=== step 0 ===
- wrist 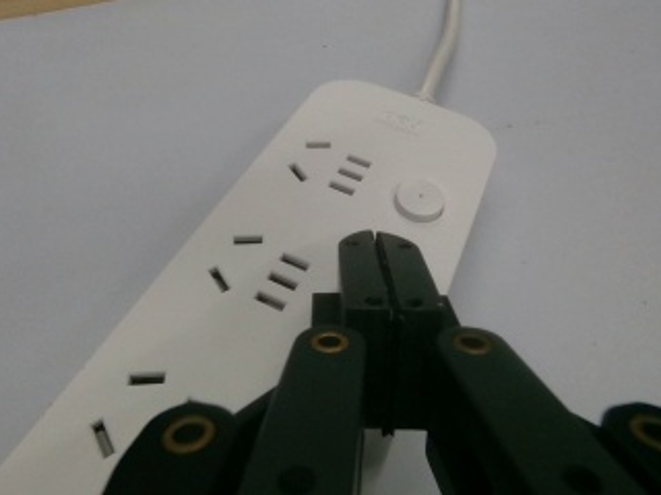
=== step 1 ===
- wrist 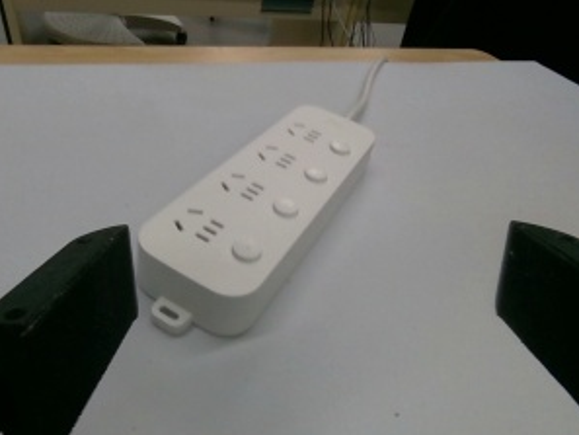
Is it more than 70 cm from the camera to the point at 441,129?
no
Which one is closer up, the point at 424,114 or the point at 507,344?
the point at 507,344
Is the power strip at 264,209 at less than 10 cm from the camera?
no
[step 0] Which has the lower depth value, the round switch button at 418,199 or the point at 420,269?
the point at 420,269
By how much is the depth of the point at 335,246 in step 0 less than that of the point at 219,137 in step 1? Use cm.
21.7 cm
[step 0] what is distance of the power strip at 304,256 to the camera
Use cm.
11.7 cm
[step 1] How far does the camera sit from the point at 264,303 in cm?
21.2 cm
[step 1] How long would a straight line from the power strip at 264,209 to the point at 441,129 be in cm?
26.5 cm
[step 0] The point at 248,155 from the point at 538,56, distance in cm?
16.4 cm
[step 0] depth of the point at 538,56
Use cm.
23.4 cm
